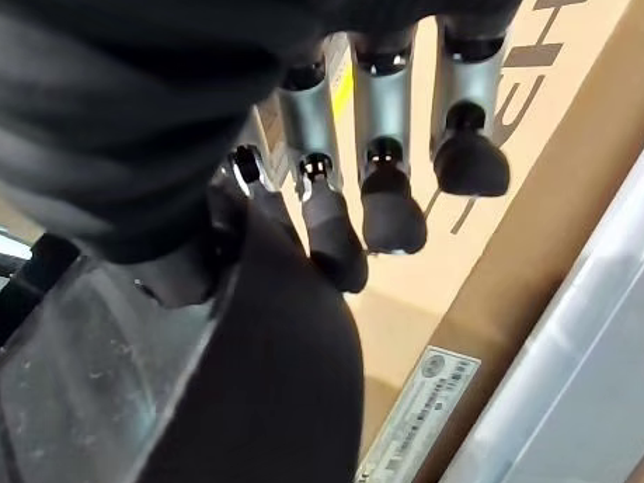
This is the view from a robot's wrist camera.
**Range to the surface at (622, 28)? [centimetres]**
The camera's distance to the surface at (622, 28) comes out to 23.5 cm.

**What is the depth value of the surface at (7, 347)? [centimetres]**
The camera depth at the surface at (7, 347) is 18.8 cm.

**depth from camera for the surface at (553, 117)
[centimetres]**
The range from the camera to the surface at (553, 117) is 24.9 cm.

